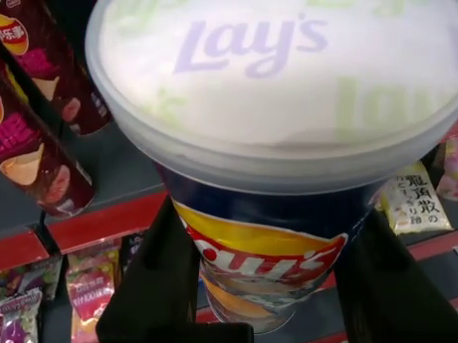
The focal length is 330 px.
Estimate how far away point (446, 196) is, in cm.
76.7
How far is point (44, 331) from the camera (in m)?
0.752
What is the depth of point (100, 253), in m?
0.830
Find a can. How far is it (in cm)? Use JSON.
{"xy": [22, 24], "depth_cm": 36.2}
